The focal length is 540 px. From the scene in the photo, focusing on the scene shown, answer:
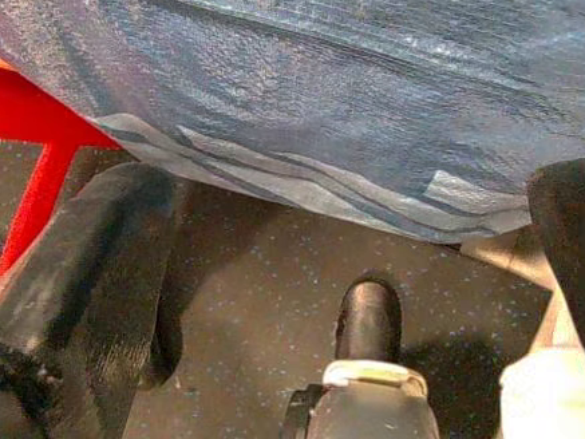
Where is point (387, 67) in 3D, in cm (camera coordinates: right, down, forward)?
(2.9, -4.6, 16.1)

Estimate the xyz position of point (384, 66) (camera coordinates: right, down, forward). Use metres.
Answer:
(0.028, -0.046, 0.161)

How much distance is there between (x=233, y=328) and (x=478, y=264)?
0.301 meters

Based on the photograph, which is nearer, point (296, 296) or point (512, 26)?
point (512, 26)

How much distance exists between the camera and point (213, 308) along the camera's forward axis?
681 millimetres

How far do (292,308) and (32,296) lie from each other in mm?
612

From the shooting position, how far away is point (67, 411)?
2.43 inches

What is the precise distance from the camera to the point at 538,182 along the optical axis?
0.101 metres

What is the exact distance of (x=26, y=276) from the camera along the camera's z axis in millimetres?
63

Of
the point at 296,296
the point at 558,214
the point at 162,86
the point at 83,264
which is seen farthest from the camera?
the point at 296,296

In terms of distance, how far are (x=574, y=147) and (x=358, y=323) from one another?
449 millimetres

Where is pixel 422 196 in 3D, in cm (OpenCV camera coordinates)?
(6.5, -1.2, 27.3)

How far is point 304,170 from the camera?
1.044ft

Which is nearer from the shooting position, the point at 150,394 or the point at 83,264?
the point at 83,264

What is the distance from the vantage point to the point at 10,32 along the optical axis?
0.901 ft

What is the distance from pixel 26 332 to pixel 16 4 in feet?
0.758

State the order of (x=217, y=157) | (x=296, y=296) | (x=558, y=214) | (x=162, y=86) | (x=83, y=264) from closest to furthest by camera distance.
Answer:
(x=83, y=264) → (x=558, y=214) → (x=162, y=86) → (x=217, y=157) → (x=296, y=296)

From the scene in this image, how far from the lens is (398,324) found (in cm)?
63.3

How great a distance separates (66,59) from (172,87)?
7.8 cm

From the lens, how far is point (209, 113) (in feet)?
0.824

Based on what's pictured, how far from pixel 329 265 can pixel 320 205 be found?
11.10 inches

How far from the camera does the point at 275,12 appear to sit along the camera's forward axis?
15.2 cm

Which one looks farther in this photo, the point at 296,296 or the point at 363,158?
the point at 296,296
